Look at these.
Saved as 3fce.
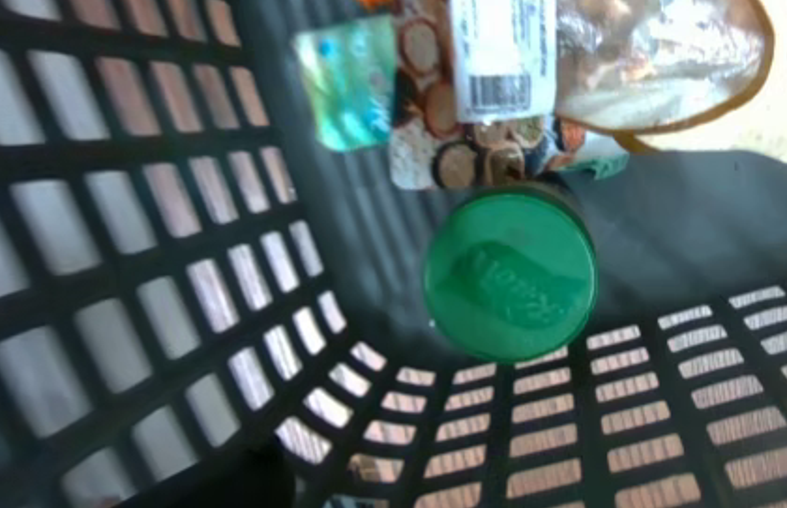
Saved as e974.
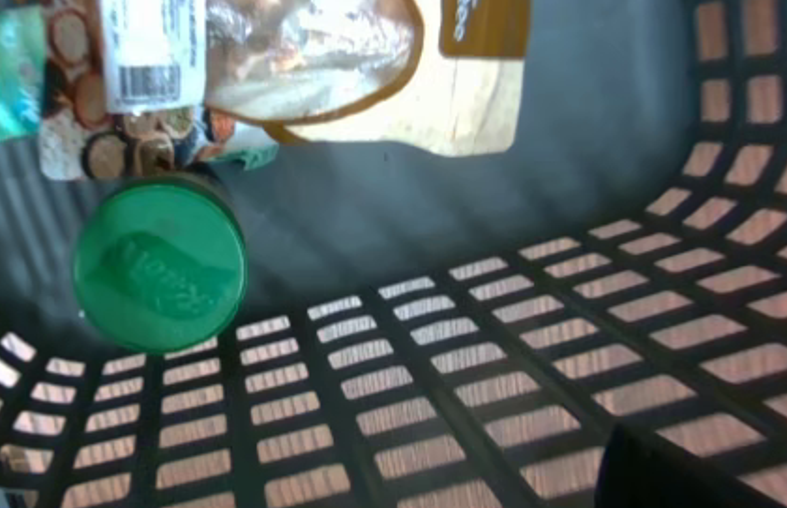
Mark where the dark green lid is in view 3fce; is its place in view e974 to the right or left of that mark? Left.
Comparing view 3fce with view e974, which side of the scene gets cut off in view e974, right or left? Left.
